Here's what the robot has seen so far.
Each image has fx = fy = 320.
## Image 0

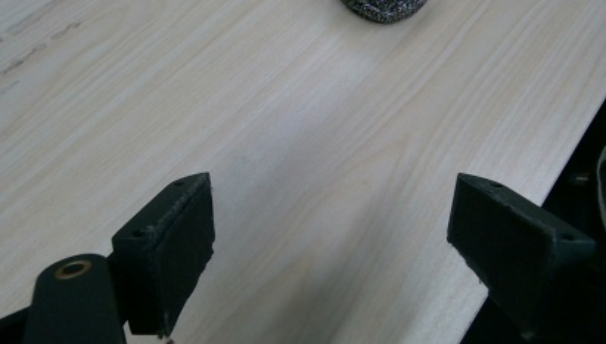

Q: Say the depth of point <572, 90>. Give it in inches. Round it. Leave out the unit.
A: 7
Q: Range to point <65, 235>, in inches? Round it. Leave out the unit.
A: 6
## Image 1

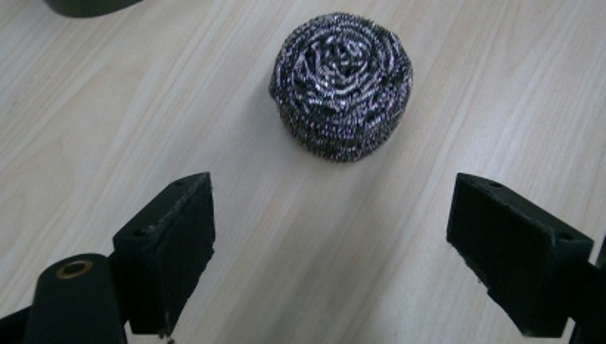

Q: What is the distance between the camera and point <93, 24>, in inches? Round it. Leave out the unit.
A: 7
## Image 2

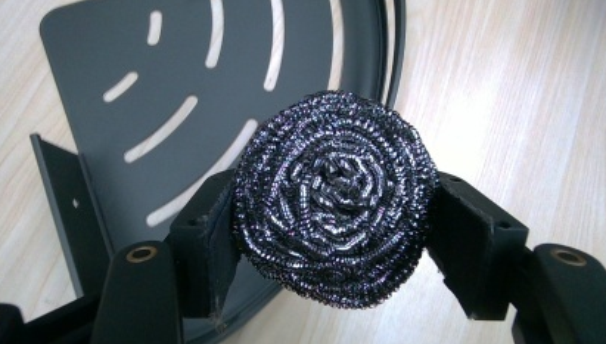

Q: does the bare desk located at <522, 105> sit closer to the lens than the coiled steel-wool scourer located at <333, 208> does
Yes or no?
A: no
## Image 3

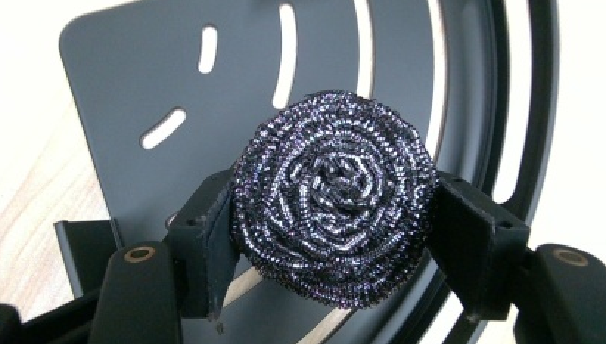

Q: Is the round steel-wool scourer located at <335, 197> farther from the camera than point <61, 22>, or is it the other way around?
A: point <61, 22>
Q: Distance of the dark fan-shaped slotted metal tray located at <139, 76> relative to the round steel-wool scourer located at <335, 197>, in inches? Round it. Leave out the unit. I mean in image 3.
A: 5
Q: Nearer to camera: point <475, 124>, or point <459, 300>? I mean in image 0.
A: point <459, 300>
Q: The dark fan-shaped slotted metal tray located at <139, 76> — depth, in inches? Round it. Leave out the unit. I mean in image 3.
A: 6
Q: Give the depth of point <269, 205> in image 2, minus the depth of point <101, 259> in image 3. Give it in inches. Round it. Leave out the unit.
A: -2
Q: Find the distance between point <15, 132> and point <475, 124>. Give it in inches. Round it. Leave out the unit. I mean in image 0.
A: 9
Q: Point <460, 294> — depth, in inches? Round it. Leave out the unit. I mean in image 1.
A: 6
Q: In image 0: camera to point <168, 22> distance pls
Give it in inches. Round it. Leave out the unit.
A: 8
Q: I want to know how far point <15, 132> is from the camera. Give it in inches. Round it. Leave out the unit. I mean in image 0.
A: 7
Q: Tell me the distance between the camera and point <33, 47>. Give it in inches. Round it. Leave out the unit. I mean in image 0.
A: 7
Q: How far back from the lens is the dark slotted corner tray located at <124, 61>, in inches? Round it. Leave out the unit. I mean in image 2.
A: 8
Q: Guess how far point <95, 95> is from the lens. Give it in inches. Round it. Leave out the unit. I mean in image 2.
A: 8
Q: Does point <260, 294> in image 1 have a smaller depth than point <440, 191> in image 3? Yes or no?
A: no
